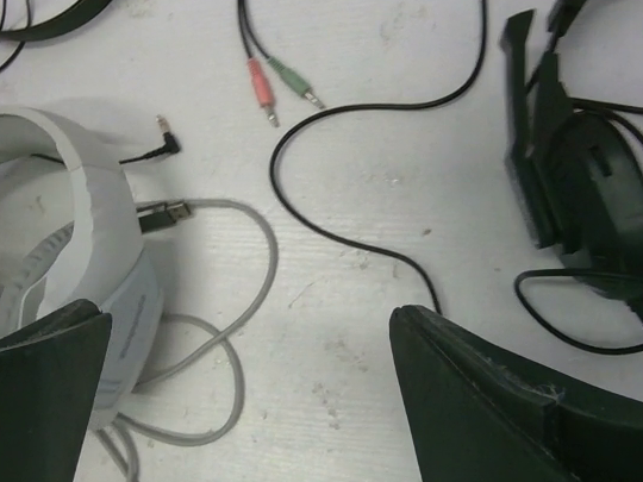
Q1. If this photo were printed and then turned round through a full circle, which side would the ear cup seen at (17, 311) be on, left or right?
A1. left

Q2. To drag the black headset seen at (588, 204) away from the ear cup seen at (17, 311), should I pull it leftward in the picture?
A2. no

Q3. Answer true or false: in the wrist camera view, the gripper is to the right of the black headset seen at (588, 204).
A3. false

